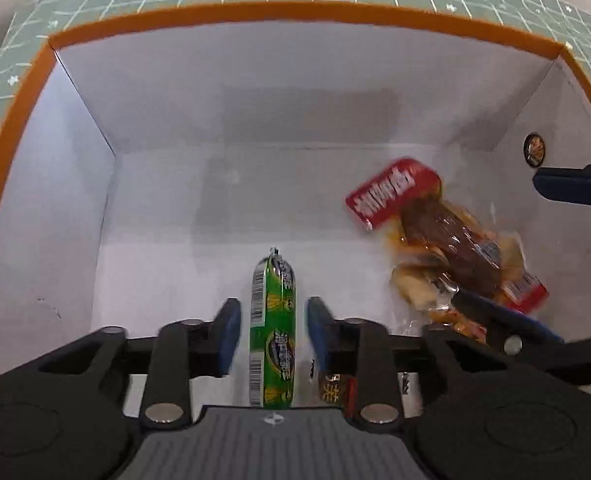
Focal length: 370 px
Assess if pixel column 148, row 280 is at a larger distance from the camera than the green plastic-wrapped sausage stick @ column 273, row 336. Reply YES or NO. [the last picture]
YES.
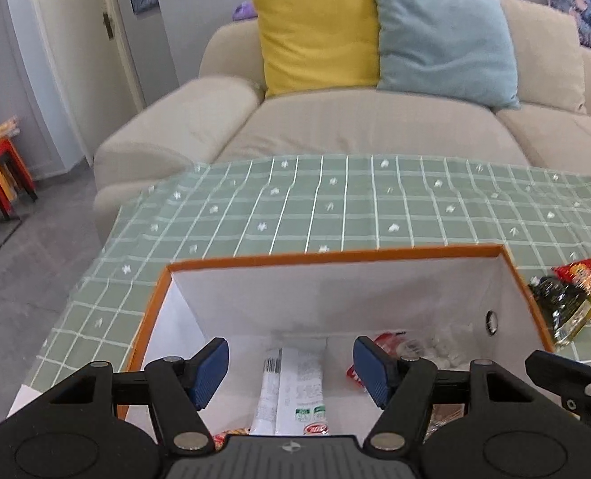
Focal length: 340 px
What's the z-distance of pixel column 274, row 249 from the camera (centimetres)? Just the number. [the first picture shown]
21.2
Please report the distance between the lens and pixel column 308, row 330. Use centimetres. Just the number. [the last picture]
32.7
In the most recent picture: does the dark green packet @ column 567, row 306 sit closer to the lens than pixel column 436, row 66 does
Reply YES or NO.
YES.
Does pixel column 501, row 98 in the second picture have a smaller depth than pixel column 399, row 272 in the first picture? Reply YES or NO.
NO.
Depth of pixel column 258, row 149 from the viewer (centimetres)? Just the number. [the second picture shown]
70.3
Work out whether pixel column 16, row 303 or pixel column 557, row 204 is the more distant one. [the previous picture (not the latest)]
pixel column 557, row 204
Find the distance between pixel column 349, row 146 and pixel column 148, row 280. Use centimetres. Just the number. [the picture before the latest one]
15.8
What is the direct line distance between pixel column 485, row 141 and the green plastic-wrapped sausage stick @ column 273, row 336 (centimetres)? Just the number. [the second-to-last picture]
20.7
